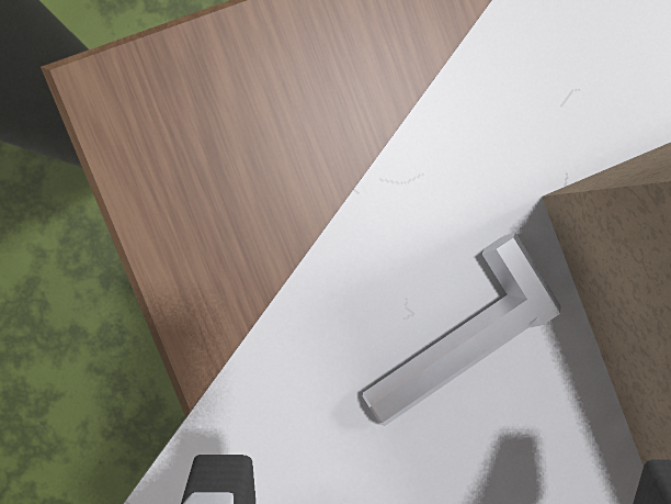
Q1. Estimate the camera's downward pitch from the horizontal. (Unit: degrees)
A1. 84

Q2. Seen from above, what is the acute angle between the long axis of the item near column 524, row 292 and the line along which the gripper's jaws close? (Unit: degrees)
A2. 34

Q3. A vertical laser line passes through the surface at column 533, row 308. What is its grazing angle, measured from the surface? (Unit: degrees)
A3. 90

